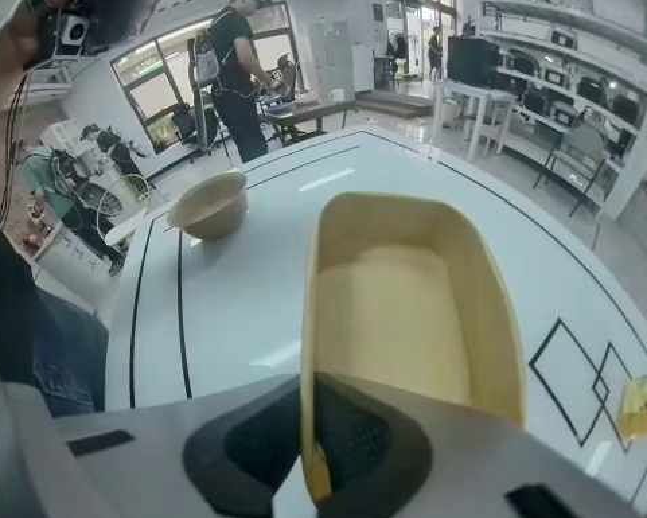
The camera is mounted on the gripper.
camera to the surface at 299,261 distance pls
around 206mm
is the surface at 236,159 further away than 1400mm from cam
yes
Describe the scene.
A gripper with dark fingers is at the edge of a yellowish, open container on a glossy white table with black line patterns. A round bowl sits nearby on the same table. Behind it is a bright room with people, shelves of equipment, a chair and large windows.
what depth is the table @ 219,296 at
around 190mm
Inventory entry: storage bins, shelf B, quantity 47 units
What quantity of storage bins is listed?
The entry lists 47 units of storage bins.
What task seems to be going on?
Gripping or moving a plastic container
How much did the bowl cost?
Can't tell from the photo
